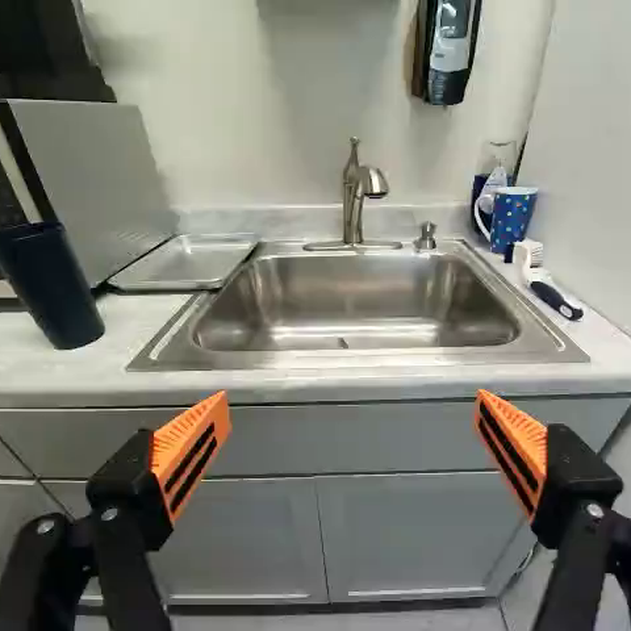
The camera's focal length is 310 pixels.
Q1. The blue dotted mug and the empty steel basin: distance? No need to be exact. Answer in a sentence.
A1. Between the blue dotted mug and the empty steel basin, the distance is 44cm.

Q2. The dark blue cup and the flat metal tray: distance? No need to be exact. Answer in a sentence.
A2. Between the dark blue cup and the flat metal tray, the distance is 33cm.

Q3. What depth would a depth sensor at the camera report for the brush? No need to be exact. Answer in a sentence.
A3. From where the picture was taken, the brush is about 56cm away.

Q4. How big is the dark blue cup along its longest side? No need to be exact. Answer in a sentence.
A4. Judging from the image, the dark blue cup is about 19cm long.

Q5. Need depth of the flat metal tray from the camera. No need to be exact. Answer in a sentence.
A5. The range from the camera to the flat metal tray is 74cm.

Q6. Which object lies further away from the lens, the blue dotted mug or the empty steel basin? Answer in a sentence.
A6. Seen from the camera, of the blue dotted mug and the empty steel basin the further one is the empty steel basin.

